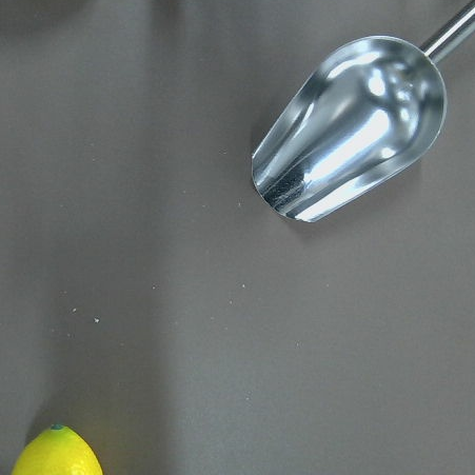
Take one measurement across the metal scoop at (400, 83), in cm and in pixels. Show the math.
Actual size ≈ 8.4 cm
Opposite edges: (357, 40), (441, 124)
Apparent size = √((441 − 357)² + (124 − 40)²) = 119 px
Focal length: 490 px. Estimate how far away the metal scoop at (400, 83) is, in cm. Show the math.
Distance from the camera = focal length × actual size ÷ apparent size = 490 × 8.4 ÷ 119 = 34.6 cm
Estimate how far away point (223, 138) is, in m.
0.388
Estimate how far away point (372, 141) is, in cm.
36.0
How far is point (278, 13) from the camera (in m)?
0.391
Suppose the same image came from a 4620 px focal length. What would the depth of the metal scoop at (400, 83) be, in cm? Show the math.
Distance from the camera = focal length × actual size ÷ apparent size = 4620 × 8.4 ÷ 119 = 326.1 cm
